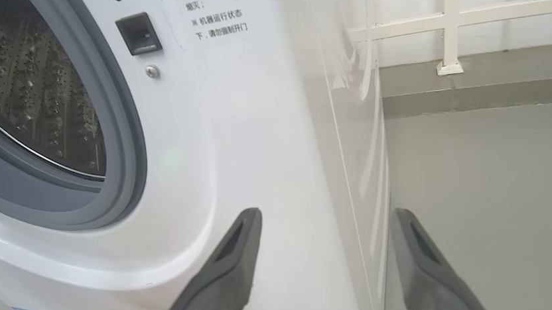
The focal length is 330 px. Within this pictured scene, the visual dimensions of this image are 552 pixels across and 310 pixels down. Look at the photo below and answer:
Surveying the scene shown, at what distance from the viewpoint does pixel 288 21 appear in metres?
0.148

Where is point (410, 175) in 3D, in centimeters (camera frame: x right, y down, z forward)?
(29.7, 4.6, 69.3)

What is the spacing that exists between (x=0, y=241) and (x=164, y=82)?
0.362 m

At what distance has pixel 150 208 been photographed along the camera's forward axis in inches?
11.66

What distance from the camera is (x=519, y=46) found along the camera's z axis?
2.676 ft

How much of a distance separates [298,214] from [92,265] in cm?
29.4

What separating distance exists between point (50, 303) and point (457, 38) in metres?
0.972

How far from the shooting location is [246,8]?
5.77 inches

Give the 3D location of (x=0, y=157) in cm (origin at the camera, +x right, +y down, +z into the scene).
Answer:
(-32.1, 0.4, 41.1)

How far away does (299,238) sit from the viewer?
0.742 feet

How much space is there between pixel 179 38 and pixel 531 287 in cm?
53.8

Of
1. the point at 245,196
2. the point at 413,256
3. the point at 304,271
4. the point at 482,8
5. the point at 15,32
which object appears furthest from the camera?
the point at 482,8

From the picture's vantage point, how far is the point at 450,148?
72.0 centimetres

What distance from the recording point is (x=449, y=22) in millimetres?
776

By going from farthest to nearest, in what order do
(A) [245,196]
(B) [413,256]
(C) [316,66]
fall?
(A) [245,196]
(C) [316,66]
(B) [413,256]

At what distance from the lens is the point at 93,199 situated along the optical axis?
12.25 inches

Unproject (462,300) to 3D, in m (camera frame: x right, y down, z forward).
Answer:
(0.039, 0.031, 0.063)

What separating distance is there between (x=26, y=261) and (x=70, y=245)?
0.259ft

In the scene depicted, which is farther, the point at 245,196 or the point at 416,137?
the point at 416,137

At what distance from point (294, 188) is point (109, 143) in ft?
0.475

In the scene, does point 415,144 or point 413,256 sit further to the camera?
point 415,144

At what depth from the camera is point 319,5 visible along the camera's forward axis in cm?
18.2

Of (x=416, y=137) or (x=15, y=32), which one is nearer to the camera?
(x=15, y=32)
